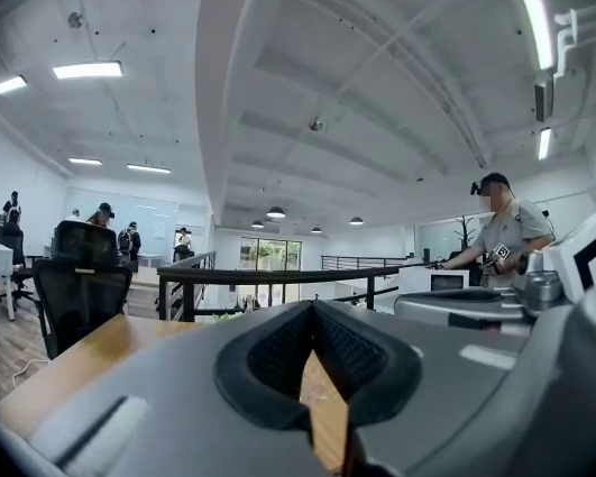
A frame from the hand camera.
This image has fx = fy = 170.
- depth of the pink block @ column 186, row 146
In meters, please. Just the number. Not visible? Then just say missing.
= missing
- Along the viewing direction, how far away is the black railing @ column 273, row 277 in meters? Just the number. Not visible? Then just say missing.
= 1.09
